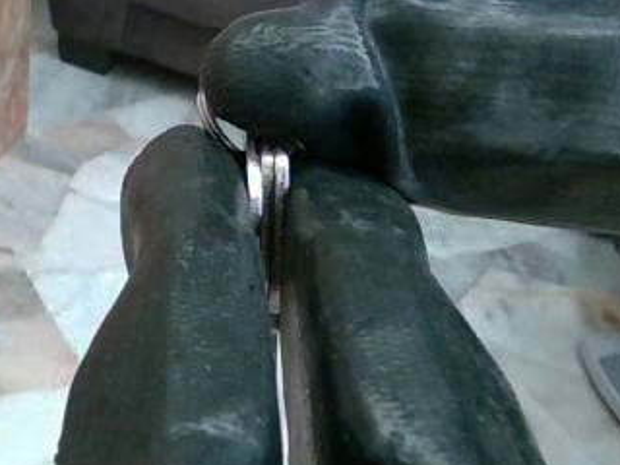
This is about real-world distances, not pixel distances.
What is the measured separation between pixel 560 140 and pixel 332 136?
0.027 m

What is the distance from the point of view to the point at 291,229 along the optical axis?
9.1cm

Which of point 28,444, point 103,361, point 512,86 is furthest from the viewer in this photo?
point 28,444

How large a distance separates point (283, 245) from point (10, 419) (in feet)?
3.270

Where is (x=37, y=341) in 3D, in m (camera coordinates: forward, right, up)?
(1.087, -0.383, -0.155)

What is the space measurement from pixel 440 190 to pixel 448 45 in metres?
0.017

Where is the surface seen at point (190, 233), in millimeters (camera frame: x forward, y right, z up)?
(81, -12, 0)

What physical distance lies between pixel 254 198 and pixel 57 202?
1304 mm

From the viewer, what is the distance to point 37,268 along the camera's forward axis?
1.192m

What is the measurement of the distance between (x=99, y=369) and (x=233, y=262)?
0.76 inches

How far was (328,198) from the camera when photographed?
9.1 cm

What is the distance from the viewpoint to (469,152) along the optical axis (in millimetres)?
95

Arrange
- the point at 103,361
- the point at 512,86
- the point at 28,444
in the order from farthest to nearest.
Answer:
the point at 28,444 → the point at 512,86 → the point at 103,361

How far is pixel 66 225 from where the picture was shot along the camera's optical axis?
128.4cm

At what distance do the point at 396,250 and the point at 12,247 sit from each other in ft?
4.013

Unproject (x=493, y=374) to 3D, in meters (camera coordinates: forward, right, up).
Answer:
(0.077, 0.016, -0.013)

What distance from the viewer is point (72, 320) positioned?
1136mm

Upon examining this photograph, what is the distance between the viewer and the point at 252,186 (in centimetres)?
9.5

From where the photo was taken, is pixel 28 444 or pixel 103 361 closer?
pixel 103 361

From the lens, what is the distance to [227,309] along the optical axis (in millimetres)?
72

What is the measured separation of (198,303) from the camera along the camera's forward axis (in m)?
0.071

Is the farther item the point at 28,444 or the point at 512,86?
the point at 28,444
